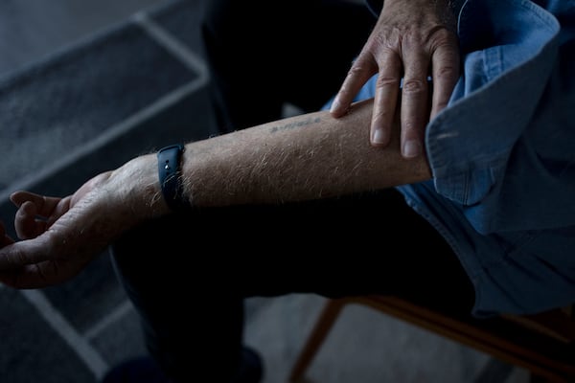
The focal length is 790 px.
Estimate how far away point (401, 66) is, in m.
0.801
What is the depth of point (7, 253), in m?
0.787
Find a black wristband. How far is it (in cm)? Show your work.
Position in the image: (172, 176)
Edges: (168, 146), (175, 210)
Size in pixels = √((175 - 168)² + (210 - 146)²) = 64 px
True size ≈ 6.3 cm
Depth = focal length · true size / size in pixels = 790 · 6.3 / 64 = 77.8 cm
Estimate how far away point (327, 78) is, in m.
1.016
